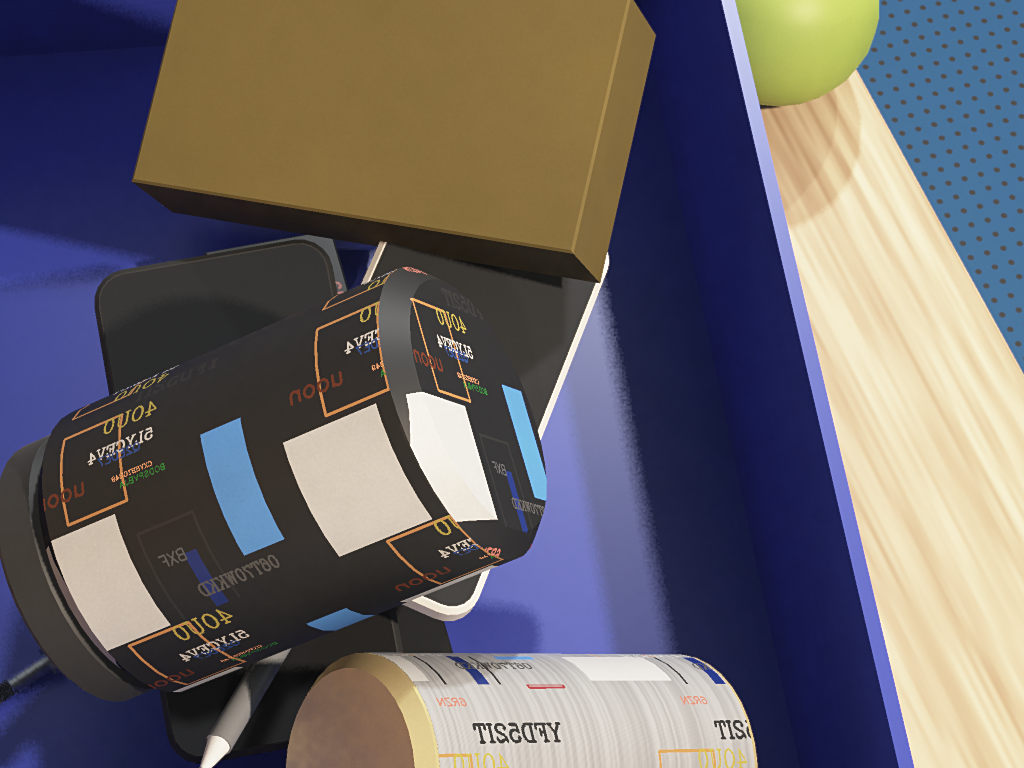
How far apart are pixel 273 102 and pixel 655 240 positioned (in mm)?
194

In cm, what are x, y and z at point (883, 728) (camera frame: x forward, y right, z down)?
(87.3, 10.4, 9.7)

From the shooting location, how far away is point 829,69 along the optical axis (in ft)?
3.61

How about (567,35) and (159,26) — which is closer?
(567,35)

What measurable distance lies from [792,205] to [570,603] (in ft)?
0.61

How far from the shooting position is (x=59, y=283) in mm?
1072

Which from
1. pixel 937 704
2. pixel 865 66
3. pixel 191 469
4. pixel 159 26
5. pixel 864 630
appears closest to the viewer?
pixel 191 469

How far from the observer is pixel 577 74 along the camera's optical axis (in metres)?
0.93

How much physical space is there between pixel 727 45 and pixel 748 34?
0.09 meters

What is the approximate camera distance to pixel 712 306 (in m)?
1.06

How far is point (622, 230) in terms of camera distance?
1099 mm

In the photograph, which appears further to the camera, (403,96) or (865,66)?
(865,66)

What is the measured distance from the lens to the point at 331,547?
82.0 centimetres

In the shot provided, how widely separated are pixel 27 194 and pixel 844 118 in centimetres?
29.7

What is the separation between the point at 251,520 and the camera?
0.82 metres

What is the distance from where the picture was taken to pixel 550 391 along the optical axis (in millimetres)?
956

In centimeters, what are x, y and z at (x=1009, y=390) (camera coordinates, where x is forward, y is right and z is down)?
(107.6, 17.2, 0.2)
